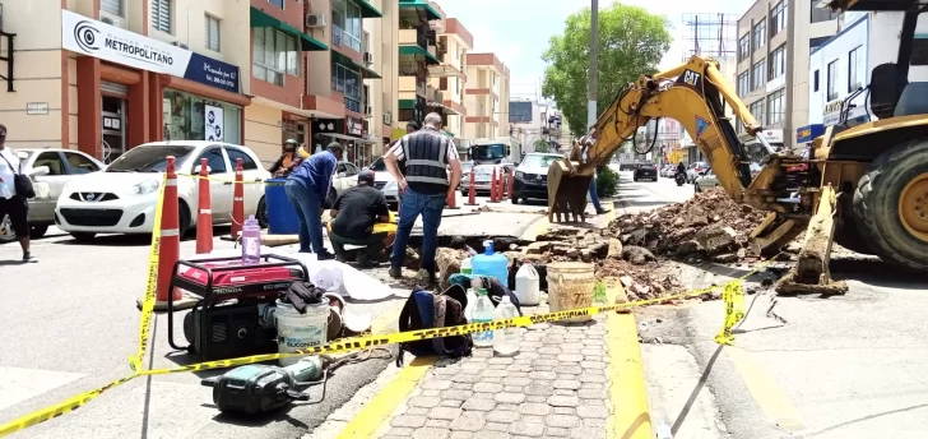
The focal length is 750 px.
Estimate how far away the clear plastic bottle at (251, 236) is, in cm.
507.6
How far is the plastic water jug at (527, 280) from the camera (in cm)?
641.8
